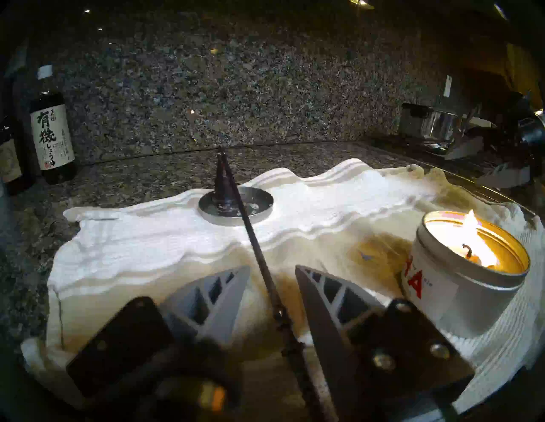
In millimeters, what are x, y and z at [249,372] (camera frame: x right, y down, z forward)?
(-11, 79, 91)

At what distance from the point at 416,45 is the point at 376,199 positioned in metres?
0.859

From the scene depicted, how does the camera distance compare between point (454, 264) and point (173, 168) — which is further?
point (173, 168)

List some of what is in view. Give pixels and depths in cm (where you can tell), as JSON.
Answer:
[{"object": "snuffer", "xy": [222, 179]}, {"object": "flat dish", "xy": [258, 206], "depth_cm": 23.0}, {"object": "candle", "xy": [459, 282], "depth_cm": 9.3}]

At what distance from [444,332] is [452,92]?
142.0 centimetres

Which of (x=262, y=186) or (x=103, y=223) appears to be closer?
(x=103, y=223)

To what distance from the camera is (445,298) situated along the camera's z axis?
0.101 m

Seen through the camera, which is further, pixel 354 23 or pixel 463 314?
pixel 354 23

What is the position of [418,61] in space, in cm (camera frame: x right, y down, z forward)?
(59.5, -60.5, 69.2)

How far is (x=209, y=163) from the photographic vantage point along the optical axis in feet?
1.278

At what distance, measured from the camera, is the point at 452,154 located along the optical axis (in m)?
0.288

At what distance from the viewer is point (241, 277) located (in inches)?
4.15

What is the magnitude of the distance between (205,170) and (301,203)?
0.636 ft

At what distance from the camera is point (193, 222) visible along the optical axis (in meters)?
0.200

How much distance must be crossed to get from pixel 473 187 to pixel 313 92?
45.1 centimetres

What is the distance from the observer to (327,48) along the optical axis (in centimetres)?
50.6

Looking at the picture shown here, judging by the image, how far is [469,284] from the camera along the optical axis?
8.9 centimetres

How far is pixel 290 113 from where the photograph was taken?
0.547 m
